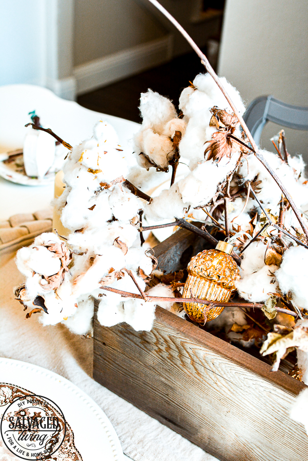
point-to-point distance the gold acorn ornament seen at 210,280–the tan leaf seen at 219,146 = 6.7 inches
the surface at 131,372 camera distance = 31.2 inches
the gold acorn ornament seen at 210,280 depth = 27.5 inches
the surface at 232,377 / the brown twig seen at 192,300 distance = 3.7 inches
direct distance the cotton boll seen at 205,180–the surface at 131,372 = 11.6 inches
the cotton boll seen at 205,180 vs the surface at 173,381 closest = the cotton boll seen at 205,180
